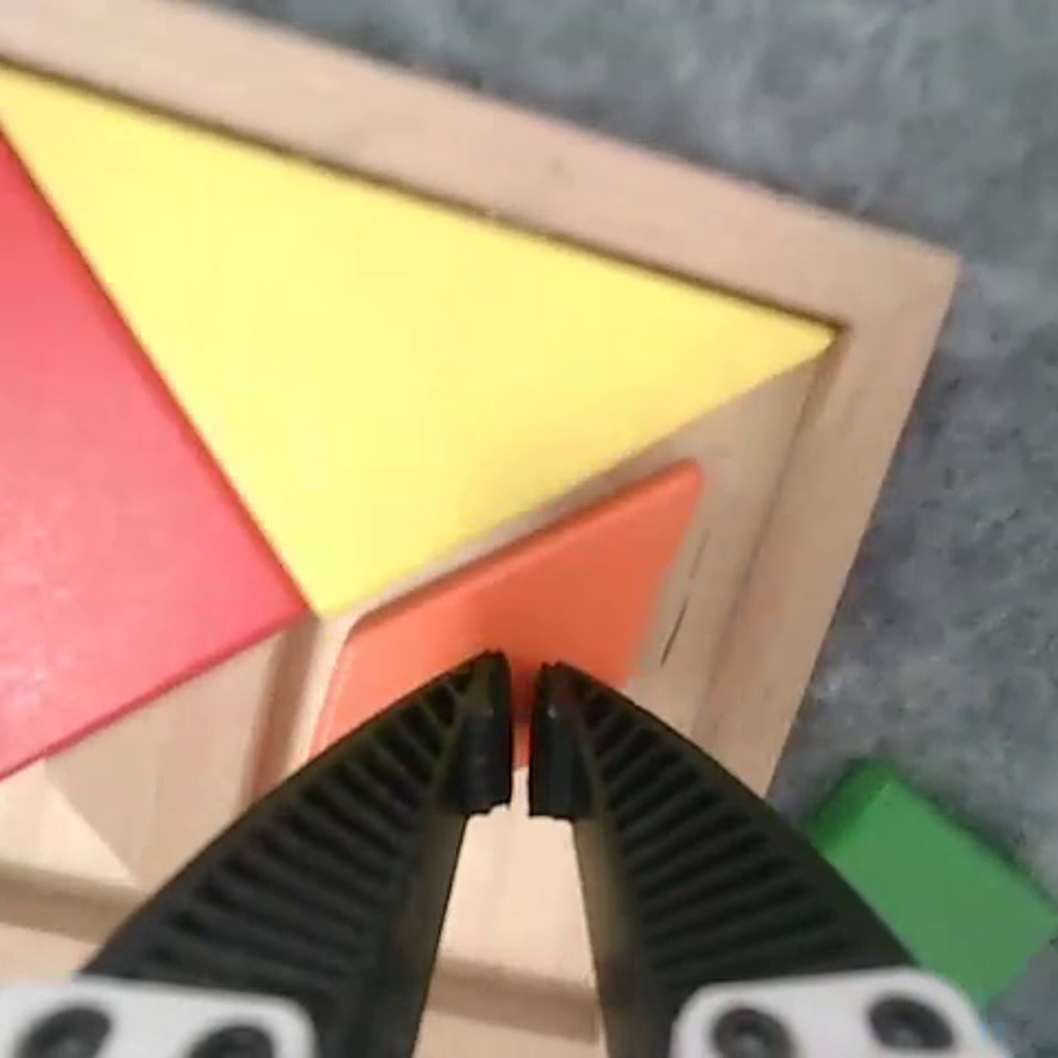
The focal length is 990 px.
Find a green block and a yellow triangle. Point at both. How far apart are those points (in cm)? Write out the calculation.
Green block: at (964, 909), depth ≈ 13.3 cm
Yellow triangle: at (400, 369), depth ≈ 11.2 cm
Difference in the image plane ≈ 9.9 cm
Depth difference = 13.3 − 11.2 = 2.1 cm
Total distance = √(difference in the image plane² + depth difference²) = √(9.9² + 2.1²) = 10.1 cm
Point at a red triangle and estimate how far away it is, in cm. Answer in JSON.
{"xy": [71, 560], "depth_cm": 11.5}
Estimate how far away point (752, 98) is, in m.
0.115
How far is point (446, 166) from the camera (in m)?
0.107
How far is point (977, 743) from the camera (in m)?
0.137
